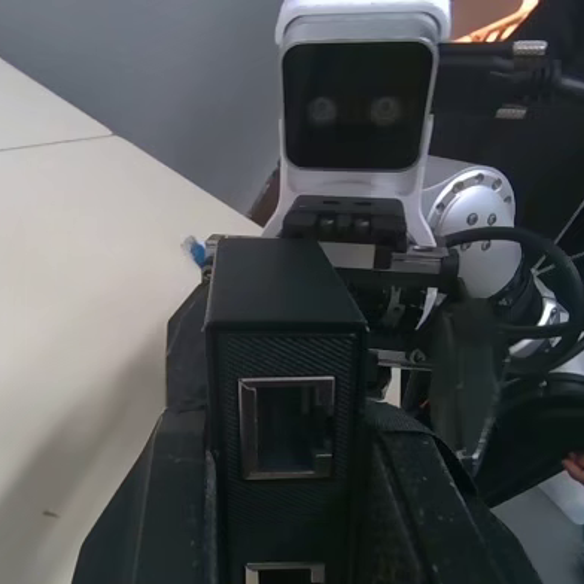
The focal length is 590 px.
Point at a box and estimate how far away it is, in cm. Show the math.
Location: (288, 447)
Endpoints: (213, 453), (358, 453)
Size in pixels = 358 - 213 = 145 px
Actual size ≈ 2.0 cm
Distance = focal length · actual size / size in pixels = 590 · 2.0 / 145 = 8.1 cm
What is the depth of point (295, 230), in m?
0.166
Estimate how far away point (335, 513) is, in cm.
8.2
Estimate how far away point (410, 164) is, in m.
0.164
